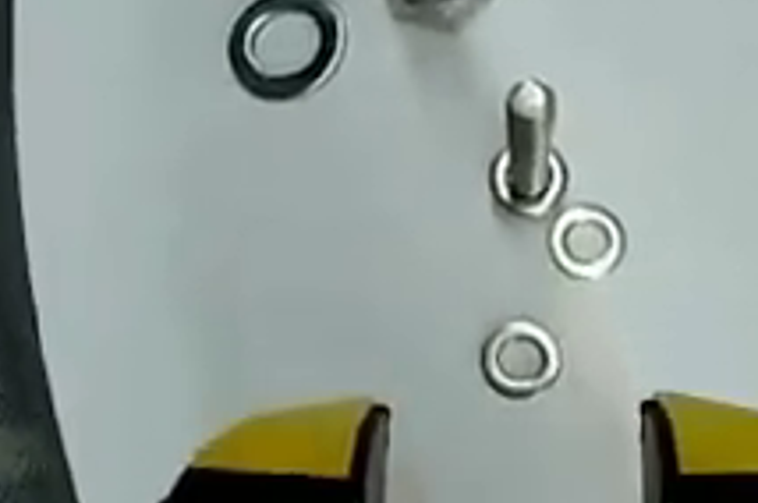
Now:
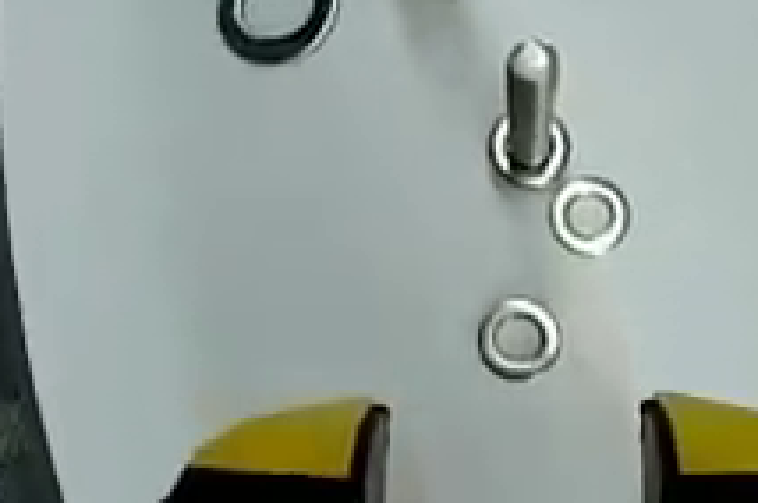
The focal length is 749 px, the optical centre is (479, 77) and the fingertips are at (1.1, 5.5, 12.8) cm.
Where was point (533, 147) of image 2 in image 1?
[532, 177]
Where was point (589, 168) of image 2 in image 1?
[586, 195]
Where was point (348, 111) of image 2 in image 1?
[353, 143]
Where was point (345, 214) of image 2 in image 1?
[352, 241]
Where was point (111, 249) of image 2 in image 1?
[125, 274]
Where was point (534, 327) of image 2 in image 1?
[535, 348]
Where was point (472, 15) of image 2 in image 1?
[473, 51]
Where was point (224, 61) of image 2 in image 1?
[235, 96]
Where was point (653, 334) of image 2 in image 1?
[650, 355]
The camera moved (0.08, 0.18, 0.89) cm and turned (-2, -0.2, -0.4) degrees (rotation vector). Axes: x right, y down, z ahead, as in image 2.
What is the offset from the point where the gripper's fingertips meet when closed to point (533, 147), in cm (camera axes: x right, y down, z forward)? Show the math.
Match in image 1: (532, 177)
Lens distortion: small
Corrected for the turn = (532, 177) rotated by (2, 0.2, 0.4) degrees = (534, 151)
Shift in y = 151 - 147 = 4 px, too small to triangulate
Estimated depth: about 16.1 cm
Right of the camera = (x - centre x) * depth / focal length = (533 - 479) * 16.1 / 749 = 1.2 cm
Down from the camera = (y - centre y) * depth / focal length = (147 - 77) * 16.1 / 749 = 1.5 cm
Offset = (right, down, depth) - fingertips = (1.2, 1.5, 16.1) - (1.1, 5.5, 12.8) = (0.1, -4.0, 3.3) cm
Is that point where the fingertips would close? no
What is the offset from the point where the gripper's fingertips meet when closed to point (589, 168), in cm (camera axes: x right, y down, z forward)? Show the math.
Match in image 1: (586, 195)
Lens distortion: small
Corrected for the turn = (586, 195) rotated by (2, 0.2, 0.4) degrees = (587, 169)
Shift in x = 587 - 589 = -2 px, too small to triangulate
Estimated depth: about 18.1 cm
Right of the camera = (x - centre x) * depth / focal length = (589 - 479) * 18.1 / 749 = 2.7 cm
Down from the camera = (y - centre y) * depth / focal length = (168 - 77) * 18.1 / 749 = 2.2 cm
Offset = (right, down, depth) - fingertips = (2.7, 2.2, 18.1) - (1.1, 5.5, 12.8) = (1.6, -3.3, 5.3) cm
Is that point where the fingertips would close? no
